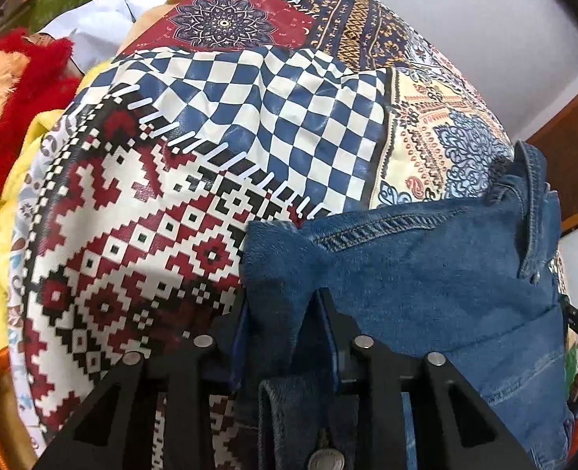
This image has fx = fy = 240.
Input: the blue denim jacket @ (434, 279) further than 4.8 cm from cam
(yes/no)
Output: yes
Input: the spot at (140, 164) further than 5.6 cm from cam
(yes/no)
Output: yes
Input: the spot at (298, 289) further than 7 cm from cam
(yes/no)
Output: yes
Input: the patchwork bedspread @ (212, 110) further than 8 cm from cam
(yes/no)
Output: yes
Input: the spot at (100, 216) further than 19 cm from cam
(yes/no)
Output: no
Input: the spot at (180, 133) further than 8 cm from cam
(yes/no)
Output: yes
